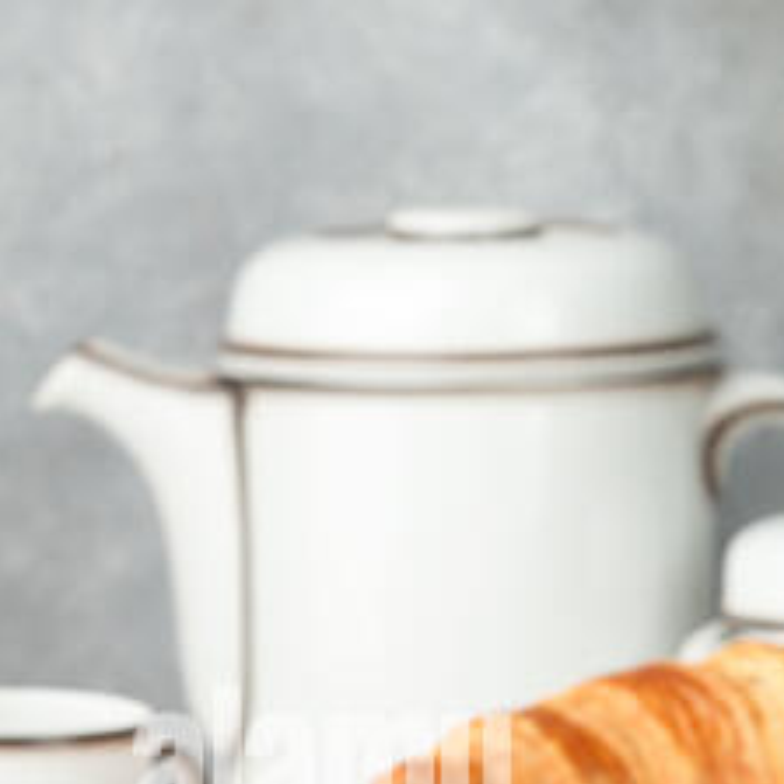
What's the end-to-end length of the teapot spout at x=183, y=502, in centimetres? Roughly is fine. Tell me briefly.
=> around 10 centimeters
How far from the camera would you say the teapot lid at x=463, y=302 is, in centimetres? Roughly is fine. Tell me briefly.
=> 103 centimeters from the camera.
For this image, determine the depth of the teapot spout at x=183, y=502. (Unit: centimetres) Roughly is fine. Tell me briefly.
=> Somewhere near 108 centimeters.
